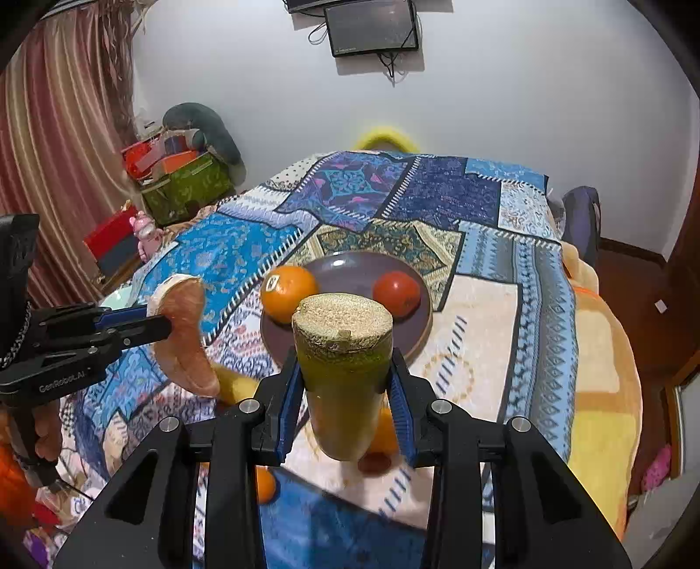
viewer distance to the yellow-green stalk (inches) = 4
